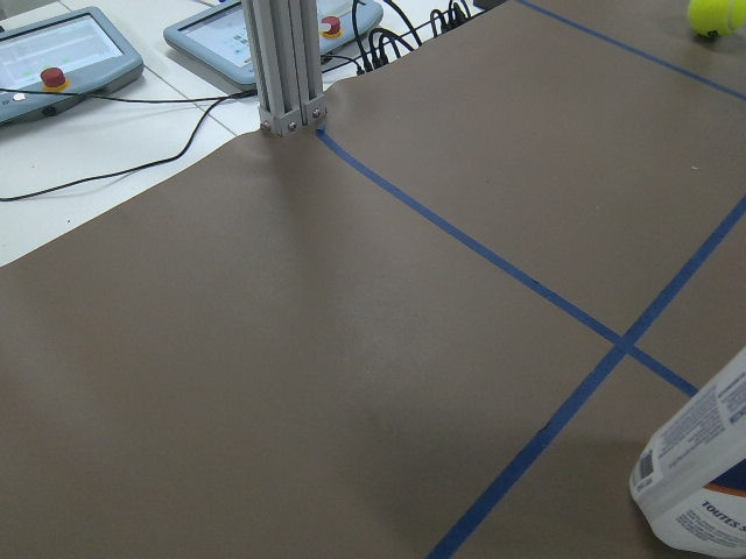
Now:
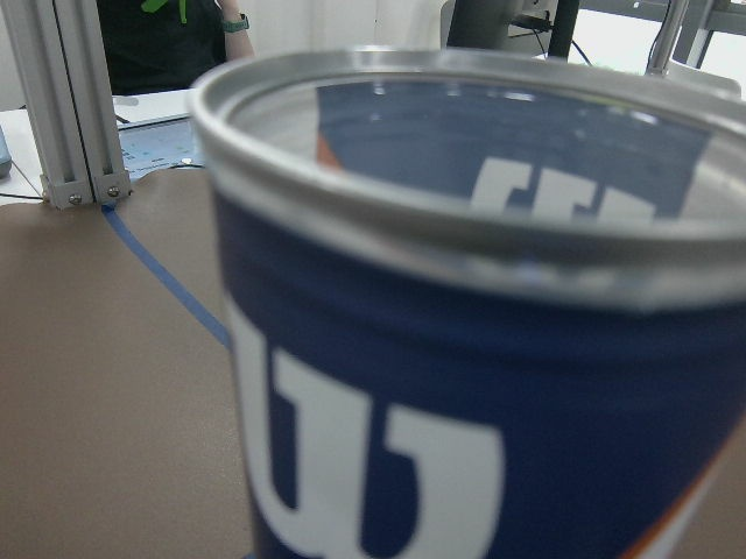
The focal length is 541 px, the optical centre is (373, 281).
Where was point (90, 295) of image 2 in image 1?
[357, 219]
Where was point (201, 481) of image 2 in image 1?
[517, 355]
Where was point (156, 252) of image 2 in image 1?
[381, 171]
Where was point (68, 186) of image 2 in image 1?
[288, 116]
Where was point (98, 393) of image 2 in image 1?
[414, 299]
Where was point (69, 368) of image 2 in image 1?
[382, 283]
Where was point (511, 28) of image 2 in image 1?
out of view
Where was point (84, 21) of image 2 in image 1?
out of view
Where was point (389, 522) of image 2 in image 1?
out of view
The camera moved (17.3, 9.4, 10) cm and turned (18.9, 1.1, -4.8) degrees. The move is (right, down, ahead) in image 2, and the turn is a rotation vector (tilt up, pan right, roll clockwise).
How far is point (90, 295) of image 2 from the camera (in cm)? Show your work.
In image 1: (357, 219)
Lens distortion: small
Corrected for the turn = (357, 219) rotated by (-18.9, -1.1, 4.8) degrees = (344, 398)
Disparity in x = 344 - 90 = 254 px
Pixels from centre = 344 - 373 = -29 px
Depth = (focal length * move right - pixels from centre * move ahead) / disparity = (541 * 17.3 - (-29) * 10) / 254 = (9359.3 - (-290)) / 254 = 9649.3 / 254 = 38.0 cm
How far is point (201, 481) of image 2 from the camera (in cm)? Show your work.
In image 1: (517, 355)
Lens distortion: small
Corrected for the turn = (517, 355) rotated by (-18.9, -1.1, 4.8) degrees = (506, 565)
Disparity in x = 506 - 201 = 305 px
Pixels from centre = 506 - 373 = 133 px
Depth = (focal length * move right - pixels from centre * move ahead) / disparity = (541 * 17.3 - 133 * 10) / 305 = (9359.3 - 1330) / 305 = 8029.3 / 305 = 26.3 cm
